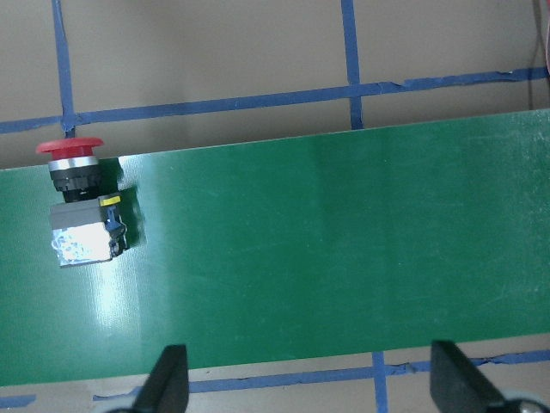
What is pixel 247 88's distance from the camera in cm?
33.7

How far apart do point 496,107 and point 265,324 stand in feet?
0.848

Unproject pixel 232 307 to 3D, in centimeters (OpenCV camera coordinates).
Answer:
(-3.0, 6.9, 27.5)

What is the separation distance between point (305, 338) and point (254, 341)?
35 mm

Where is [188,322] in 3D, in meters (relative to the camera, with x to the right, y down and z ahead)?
(-0.061, 0.080, 0.275)

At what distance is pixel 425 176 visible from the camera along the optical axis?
27.0cm

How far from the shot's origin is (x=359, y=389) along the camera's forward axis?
349 millimetres

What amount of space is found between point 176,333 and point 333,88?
0.228 meters

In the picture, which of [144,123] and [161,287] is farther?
[144,123]

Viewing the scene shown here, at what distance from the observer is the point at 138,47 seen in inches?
13.27

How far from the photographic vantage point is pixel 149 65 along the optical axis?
1.108ft

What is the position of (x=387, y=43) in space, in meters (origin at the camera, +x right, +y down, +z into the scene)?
(0.092, -0.136, 0.333)

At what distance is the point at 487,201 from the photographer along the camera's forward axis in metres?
0.269

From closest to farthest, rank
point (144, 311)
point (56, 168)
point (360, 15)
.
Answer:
1. point (56, 168)
2. point (144, 311)
3. point (360, 15)

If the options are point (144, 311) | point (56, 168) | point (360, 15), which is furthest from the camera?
point (360, 15)

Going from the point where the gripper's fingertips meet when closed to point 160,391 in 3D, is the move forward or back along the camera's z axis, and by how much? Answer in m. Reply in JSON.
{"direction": "back", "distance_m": 0.046}

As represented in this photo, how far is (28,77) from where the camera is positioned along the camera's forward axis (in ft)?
1.114

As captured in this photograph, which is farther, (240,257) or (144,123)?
(144,123)

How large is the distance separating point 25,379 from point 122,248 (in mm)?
118

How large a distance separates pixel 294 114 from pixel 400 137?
0.333ft

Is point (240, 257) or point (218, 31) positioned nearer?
point (240, 257)

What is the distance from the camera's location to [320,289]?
0.896 ft

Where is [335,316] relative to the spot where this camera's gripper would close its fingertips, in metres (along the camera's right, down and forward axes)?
(0.028, 0.017, 0.113)

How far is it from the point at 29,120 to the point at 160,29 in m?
0.136

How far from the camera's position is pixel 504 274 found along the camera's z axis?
0.885ft

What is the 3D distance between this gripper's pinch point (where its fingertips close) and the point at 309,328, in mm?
116

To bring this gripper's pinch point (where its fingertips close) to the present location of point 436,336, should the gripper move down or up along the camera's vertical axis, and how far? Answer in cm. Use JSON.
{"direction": "down", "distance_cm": 3.1}
